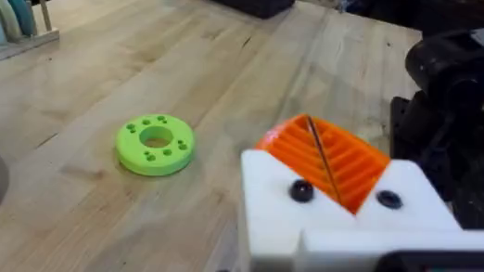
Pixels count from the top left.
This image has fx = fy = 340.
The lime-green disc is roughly 8.4 centimeters across.
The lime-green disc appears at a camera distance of 40.7 centimeters.
